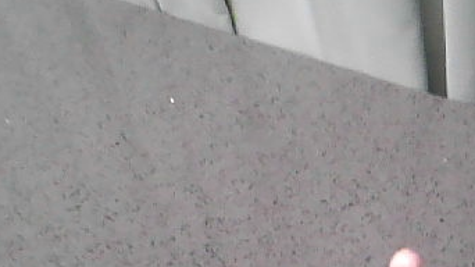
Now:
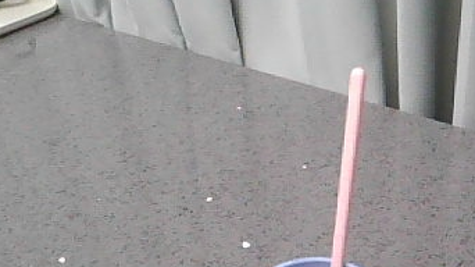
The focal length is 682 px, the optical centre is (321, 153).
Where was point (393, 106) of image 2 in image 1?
[439, 93]
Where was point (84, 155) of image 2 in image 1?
[24, 195]
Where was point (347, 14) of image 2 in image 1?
out of view
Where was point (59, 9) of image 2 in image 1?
out of view
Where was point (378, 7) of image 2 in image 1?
out of view
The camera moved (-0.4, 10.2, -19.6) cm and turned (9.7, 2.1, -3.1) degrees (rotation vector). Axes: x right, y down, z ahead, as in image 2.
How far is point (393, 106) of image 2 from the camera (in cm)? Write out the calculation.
Match in image 1: (439, 93)
Lens distortion: small
With the camera's turn undone = (439, 93) rotated by (-9.7, -2.1, 3.1) degrees = (413, 214)
Disparity in y = 214 − 106 = 108 px
Pixels from centre = 214 − 153 = 61 px
Depth = (focal length × move down − pixels from centre × move ahead) / disparity = (682 × 10.2 − 61 × (-19.6)) / 108 = (6956.4 − (-1195.6)) / 108 = 8152 / 108 = 75.5 cm
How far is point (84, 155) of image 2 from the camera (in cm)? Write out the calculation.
Match in image 1: (24, 195)
Lens distortion: small
With the camera's turn undone = (24, 195) rotated by (-9.7, -2.1, 3.1) degrees = (-19, 297)
Disparity in y = 297 − 155 = 142 px
Pixels from centre = 297 − 153 = 144 px
Depth = (focal length × move down − pixels from centre × move ahead) / disparity = (682 × 10.2 − 144 × (-19.6)) / 142 = (6956.4 − (-2822.4)) / 142 = 9778.8 / 142 = 68.9 cm
